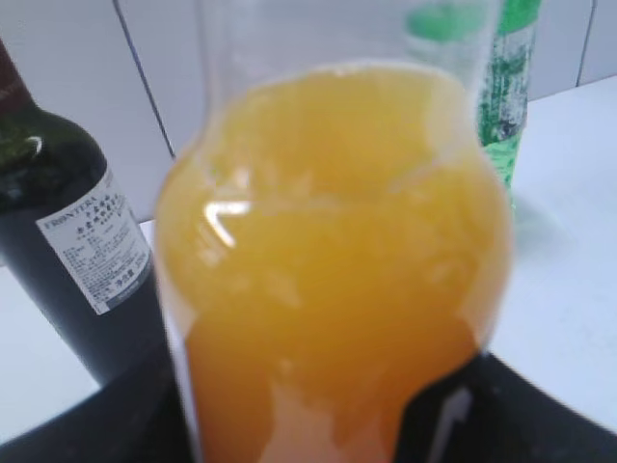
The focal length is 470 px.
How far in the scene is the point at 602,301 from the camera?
277 mm

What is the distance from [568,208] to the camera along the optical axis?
1.131 feet

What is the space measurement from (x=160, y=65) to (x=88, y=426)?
1.065 feet

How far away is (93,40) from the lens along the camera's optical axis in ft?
1.06

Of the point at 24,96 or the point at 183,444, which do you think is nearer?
the point at 183,444

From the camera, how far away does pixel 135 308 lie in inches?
9.49

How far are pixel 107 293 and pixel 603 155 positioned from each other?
0.38 meters

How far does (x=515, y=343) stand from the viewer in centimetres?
26.3

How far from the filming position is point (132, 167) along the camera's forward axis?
392 mm

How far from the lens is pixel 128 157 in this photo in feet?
1.26

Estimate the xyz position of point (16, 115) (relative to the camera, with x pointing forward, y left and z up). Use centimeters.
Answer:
(18.7, 11.5, 4.0)

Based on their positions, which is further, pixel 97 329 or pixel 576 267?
pixel 576 267

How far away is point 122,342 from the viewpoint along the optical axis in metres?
0.25

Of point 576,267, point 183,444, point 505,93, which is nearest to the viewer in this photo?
point 183,444

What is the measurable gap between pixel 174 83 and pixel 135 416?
1.078ft

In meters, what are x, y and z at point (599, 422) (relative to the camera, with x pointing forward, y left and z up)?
(0.224, -0.135, -0.096)

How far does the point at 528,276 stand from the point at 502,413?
9.86 inches

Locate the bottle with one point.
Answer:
(333, 261)
